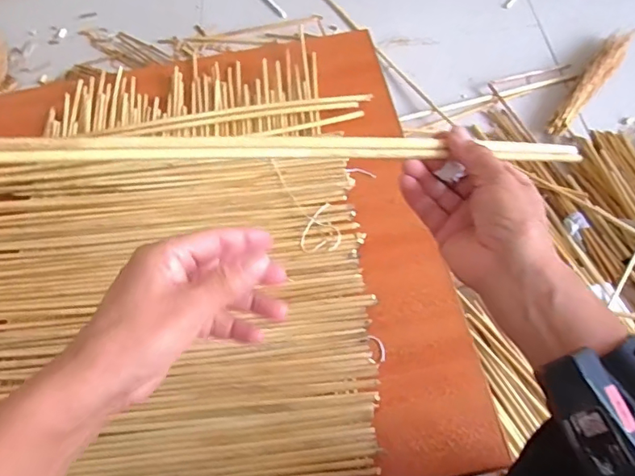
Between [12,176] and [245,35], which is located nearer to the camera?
[12,176]

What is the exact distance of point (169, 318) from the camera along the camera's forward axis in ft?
0.95

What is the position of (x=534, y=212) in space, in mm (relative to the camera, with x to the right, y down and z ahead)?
(144, -16, 331)

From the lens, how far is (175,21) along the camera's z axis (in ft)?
4.41

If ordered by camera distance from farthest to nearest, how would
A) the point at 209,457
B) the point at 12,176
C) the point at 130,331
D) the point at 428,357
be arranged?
the point at 12,176 > the point at 428,357 > the point at 209,457 > the point at 130,331

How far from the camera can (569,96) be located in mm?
1066

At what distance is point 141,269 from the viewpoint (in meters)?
0.31

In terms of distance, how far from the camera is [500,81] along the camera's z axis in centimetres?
111.3

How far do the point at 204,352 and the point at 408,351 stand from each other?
235mm

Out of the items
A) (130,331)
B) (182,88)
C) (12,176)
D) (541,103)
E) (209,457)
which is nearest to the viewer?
(130,331)

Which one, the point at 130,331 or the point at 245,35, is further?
the point at 245,35

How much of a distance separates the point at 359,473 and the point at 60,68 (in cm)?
124.0

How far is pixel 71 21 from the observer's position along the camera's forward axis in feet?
4.52

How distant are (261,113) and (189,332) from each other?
0.53 m

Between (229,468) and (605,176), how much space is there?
84.4 cm

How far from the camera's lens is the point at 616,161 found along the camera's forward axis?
3.103 feet

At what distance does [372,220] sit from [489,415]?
10.84 inches

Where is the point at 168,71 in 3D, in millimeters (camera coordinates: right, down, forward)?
(-250, -276, 868)

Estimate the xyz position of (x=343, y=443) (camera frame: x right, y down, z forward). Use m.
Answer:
(0.027, 0.217, 0.510)

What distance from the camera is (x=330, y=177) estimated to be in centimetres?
68.9

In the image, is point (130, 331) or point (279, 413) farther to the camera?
point (279, 413)

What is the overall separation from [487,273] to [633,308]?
63.4 centimetres

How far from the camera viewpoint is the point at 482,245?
0.34 m
